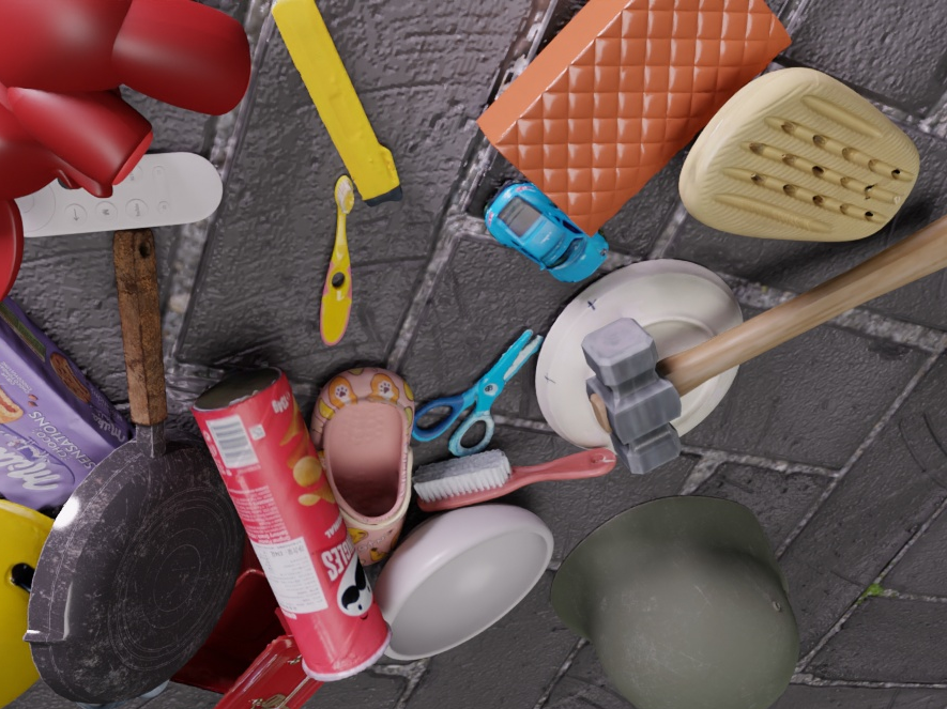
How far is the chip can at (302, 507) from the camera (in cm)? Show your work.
Opposite edges: (231, 376), (354, 674)
Actual span across the view ≈ 23.5 cm
Span in the image = sqrt((354 - 231)^2 + (674 - 376)^2) = 322 px
Focal length ≈ 980 px
Distance from the camera = focal length * actual span / span in the image = 980 * 23.5 / 322 = 71.5 cm
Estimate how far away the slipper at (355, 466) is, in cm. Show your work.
Opposite edges: (370, 366), (364, 566)
Actual span across the view ≈ 15.8 cm
Span in the image = sqrt((370 - 364)^2 + (566 - 366)^2) = 200 px
Distance from the camera = focal length * actual span / span in the image = 980 * 15.8 / 200 = 77.4 cm
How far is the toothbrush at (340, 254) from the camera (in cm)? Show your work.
Opposite edges: (346, 175), (333, 346)
Actual span across the view ≈ 11.9 cm
Span in the image = sqrt((346 - 333)^2 + (346 - 175)^2) = 171 px
Distance from the camera = focal length * actual span / span in the image = 980 * 11.9 / 171 = 68.2 cm
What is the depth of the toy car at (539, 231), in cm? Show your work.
Opposite edges: (494, 196), (595, 272)
Actual span across the view ≈ 8.9 cm
Span in the image = sqrt((595 - 494)^2 + (272 - 196)^2) = 126 px
Distance from the camera = focal length * actual span / span in the image = 980 * 8.9 / 126 = 69.2 cm
